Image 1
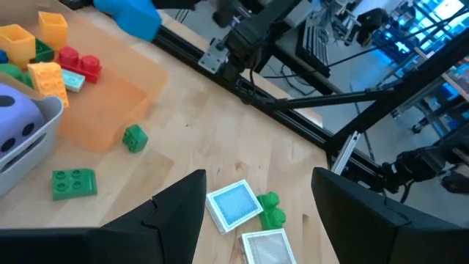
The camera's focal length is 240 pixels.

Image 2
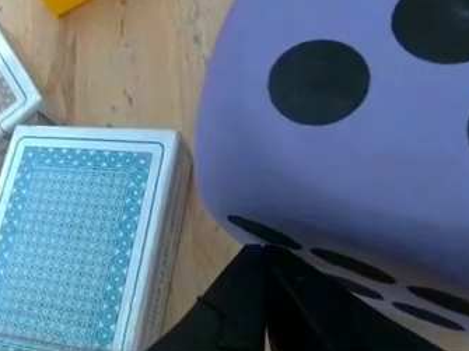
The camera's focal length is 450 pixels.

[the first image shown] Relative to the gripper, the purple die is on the left.
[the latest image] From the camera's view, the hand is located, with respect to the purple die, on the left.
